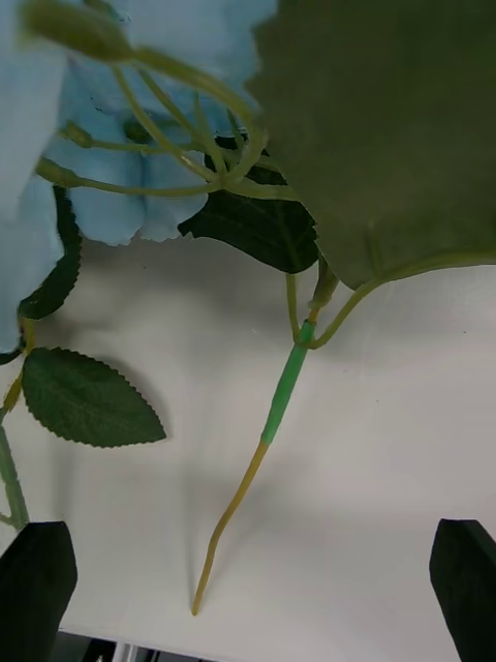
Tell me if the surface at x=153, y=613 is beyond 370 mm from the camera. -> No
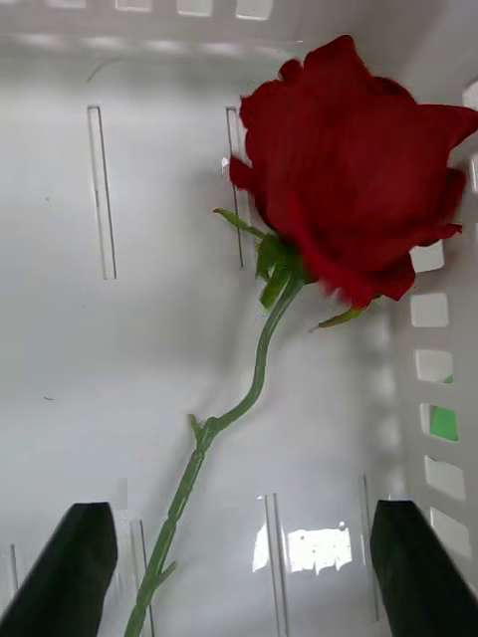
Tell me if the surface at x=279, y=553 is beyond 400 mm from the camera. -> No
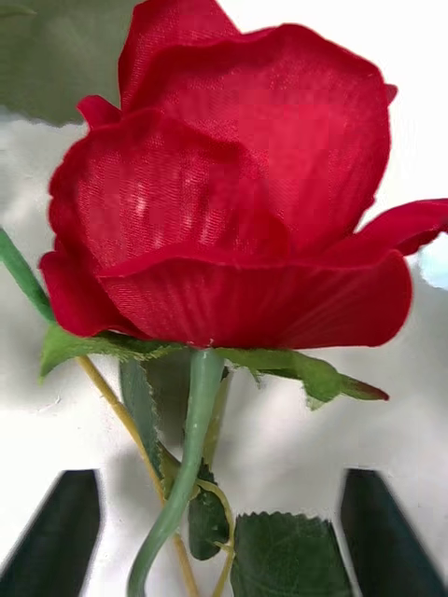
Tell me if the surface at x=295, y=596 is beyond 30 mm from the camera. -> Yes
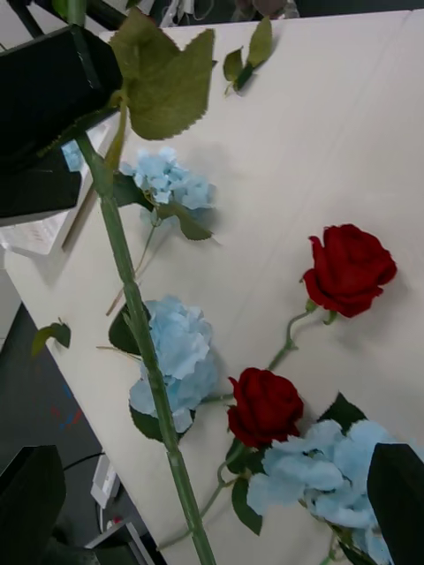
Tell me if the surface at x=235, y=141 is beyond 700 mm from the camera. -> No
